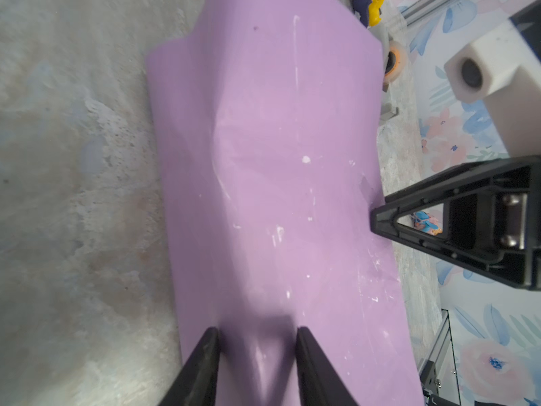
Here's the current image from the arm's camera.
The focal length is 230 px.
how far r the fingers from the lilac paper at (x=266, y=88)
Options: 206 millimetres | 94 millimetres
94 millimetres
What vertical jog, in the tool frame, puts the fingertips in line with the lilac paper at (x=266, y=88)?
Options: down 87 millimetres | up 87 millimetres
up 87 millimetres
